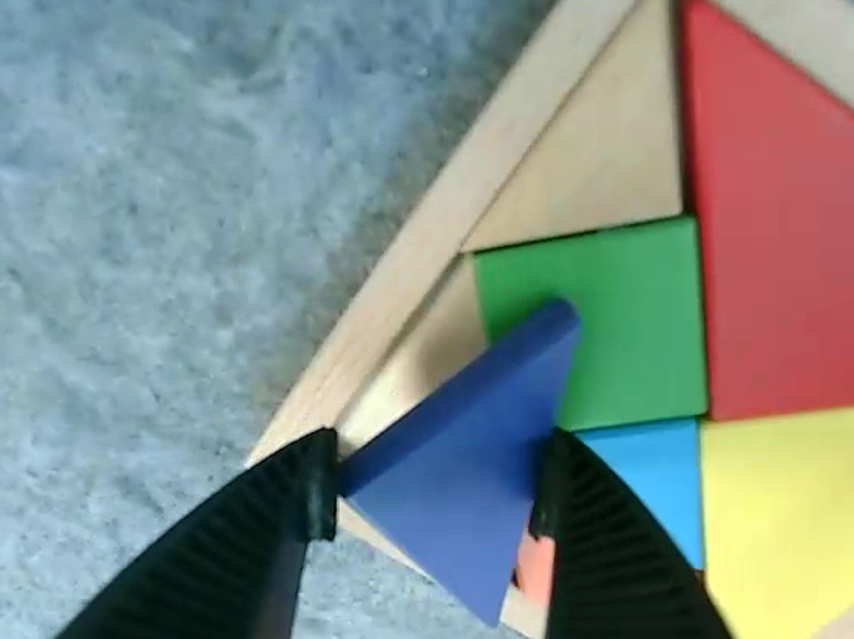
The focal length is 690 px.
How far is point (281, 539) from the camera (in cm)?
9.8
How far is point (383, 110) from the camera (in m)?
0.118
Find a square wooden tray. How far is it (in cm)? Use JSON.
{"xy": [498, 142], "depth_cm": 11.0}
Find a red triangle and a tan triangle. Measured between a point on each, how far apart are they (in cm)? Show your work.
Red triangle: pixel (776, 213), depth: about 10.9 cm
Tan triangle: pixel (606, 153), depth: about 10.9 cm
Gap across the image: about 2.8 cm
Depth gap = 10.9 - 10.9 = 0.0 cm
Distance = sqrt(gap across the image^2 + depth gap^2) = sqrt(2.8^2 + 0.0^2) = 2.8 cm
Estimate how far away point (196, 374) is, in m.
0.143
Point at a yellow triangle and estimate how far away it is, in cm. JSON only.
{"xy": [791, 524], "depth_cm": 13.4}
